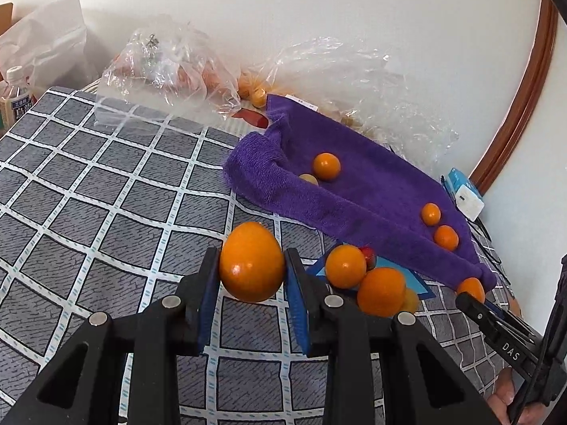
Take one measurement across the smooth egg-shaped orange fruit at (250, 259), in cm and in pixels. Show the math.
Actual size ≈ 3.8 cm
Opposite edges: (241, 223), (261, 302)
Apparent size = √((261 - 241)² + (302 - 223)²) = 81 px
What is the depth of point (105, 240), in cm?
13.7
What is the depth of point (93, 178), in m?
0.168
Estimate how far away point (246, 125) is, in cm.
32.9
